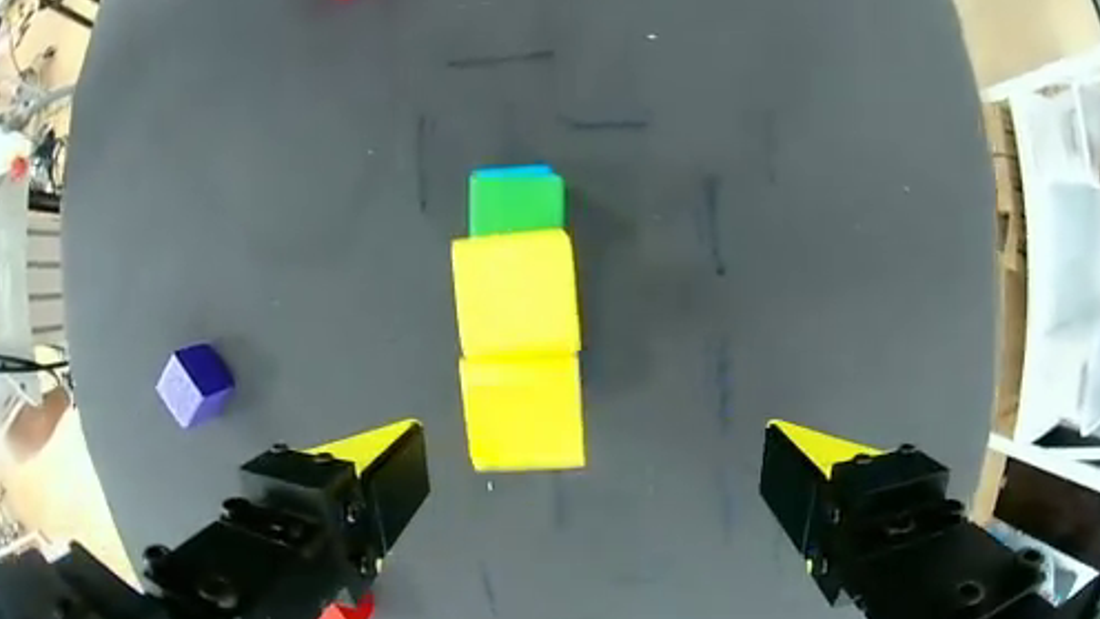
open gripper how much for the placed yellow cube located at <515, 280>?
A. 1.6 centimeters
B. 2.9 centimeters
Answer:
B
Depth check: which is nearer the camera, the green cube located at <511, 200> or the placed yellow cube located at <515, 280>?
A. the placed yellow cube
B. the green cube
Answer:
A
